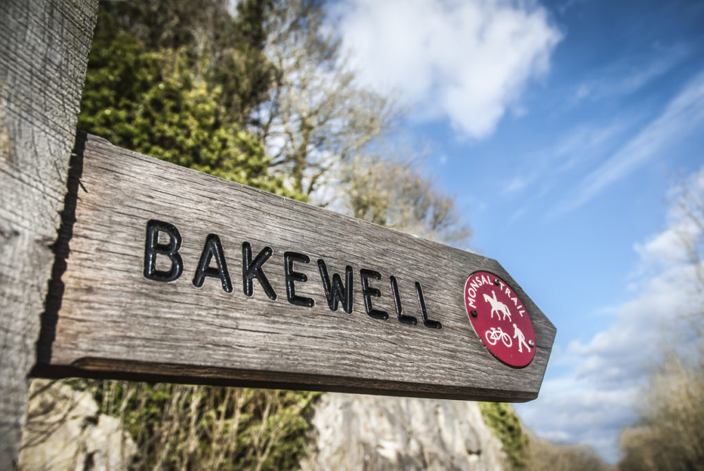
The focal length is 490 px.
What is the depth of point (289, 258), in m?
0.436
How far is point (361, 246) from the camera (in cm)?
49.4
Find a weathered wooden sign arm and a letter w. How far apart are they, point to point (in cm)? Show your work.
Weathered wooden sign arm: pixel (270, 292), depth ≈ 40.8 cm
Letter w: pixel (337, 287), depth ≈ 45.2 cm
Difference in the image plane ≈ 5.5 cm
Depth difference = 45.2 − 40.8 = 4.4 cm
Total distance = √(difference in the image plane² + depth difference²) = √(5.5² + 4.4²) = 7.0 cm
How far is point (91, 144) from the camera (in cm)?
37.4
